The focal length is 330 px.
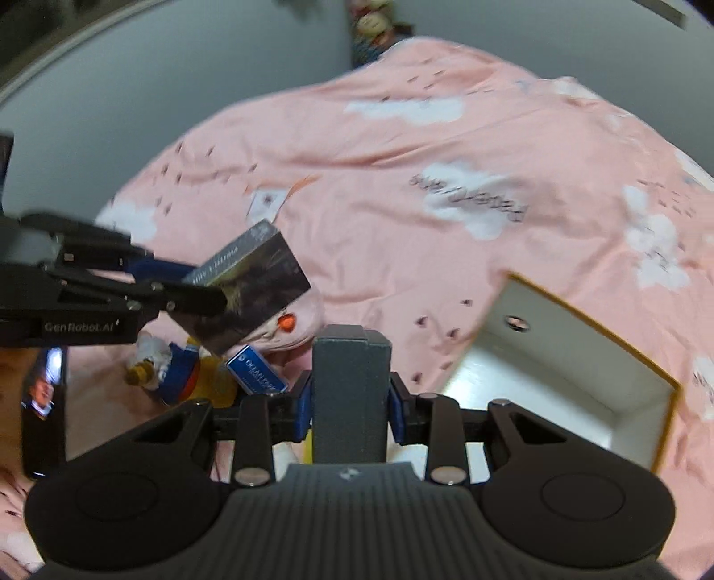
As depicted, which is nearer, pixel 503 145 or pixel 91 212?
pixel 503 145

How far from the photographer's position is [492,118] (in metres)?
0.461

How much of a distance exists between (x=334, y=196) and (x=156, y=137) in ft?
3.792

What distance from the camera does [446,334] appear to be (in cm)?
34.6

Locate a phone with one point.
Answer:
(43, 406)

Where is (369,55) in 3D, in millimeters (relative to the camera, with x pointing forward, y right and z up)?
(1623, 103, 1483)

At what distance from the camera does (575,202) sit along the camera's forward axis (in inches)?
14.33

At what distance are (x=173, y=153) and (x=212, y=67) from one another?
1.026m

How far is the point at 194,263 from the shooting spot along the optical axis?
1.137 ft

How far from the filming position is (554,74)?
3.950 feet

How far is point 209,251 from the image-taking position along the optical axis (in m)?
0.362

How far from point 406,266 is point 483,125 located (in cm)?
29.4

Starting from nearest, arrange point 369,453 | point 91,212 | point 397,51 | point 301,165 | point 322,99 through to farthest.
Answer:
point 369,453 → point 301,165 → point 322,99 → point 397,51 → point 91,212

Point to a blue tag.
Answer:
[255,369]

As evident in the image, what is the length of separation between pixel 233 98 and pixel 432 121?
1.244 m

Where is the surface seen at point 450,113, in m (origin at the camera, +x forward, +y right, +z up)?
(0.496, 0.169, 0.323)

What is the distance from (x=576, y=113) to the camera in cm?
41.6

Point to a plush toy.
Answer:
(179,375)

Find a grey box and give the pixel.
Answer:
[350, 393]

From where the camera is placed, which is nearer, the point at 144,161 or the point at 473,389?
the point at 473,389

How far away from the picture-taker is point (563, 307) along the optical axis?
249mm

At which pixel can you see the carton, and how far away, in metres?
(571, 357), 0.279 metres
